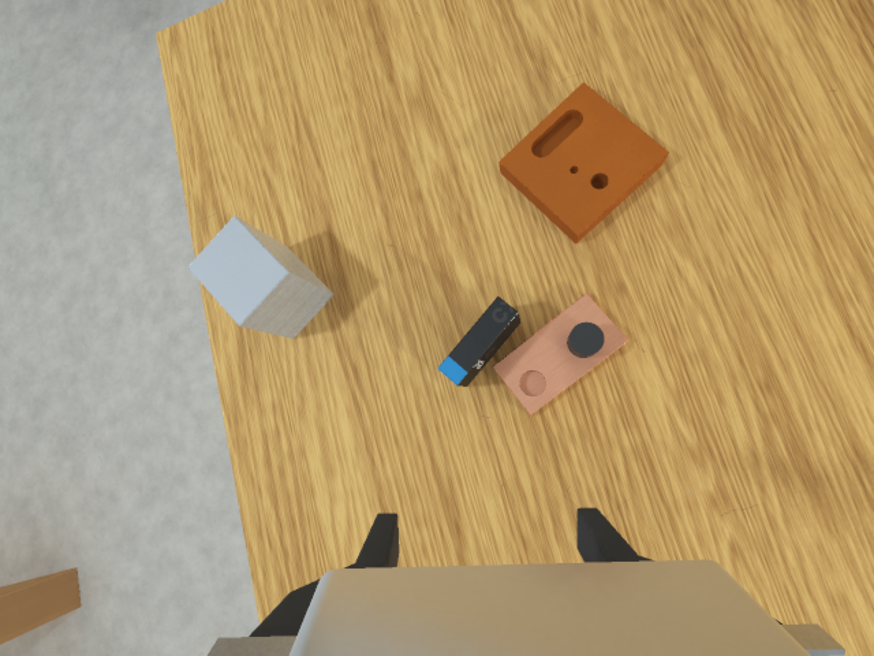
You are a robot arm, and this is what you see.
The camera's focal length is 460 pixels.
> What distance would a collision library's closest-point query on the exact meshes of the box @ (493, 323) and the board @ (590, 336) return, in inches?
0.2in
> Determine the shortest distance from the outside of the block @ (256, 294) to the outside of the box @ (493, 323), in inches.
4.1in
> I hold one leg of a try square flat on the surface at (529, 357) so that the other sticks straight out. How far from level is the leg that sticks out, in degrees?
90°
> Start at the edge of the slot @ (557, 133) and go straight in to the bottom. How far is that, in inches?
0.4in
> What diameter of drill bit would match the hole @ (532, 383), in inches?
0.7in
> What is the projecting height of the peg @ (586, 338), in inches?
0.9in
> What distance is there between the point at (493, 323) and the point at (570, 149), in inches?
5.2in
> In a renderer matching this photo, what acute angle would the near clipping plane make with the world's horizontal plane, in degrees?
14°
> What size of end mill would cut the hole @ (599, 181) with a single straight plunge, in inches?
0.4in
